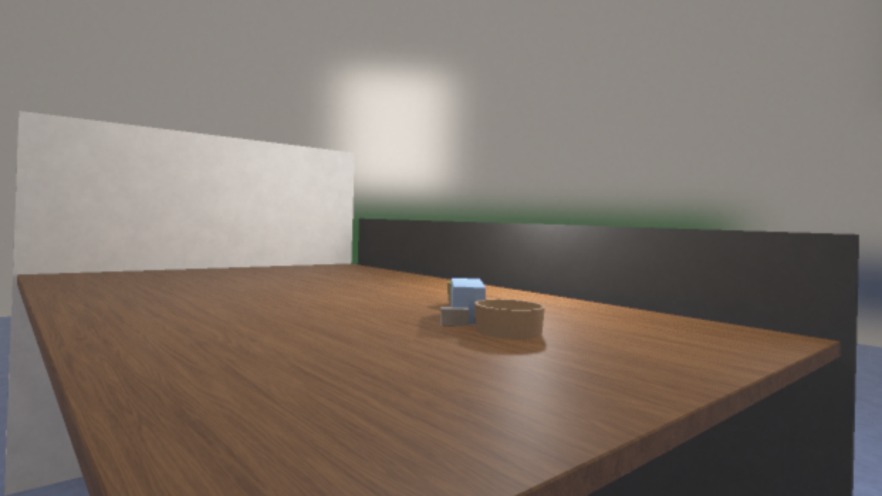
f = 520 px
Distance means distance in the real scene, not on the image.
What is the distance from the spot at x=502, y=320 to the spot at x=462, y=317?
0.12 metres

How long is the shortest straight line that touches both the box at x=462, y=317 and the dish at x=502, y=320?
0.02 metres

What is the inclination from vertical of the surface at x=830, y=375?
0°

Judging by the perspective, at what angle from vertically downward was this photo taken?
87°

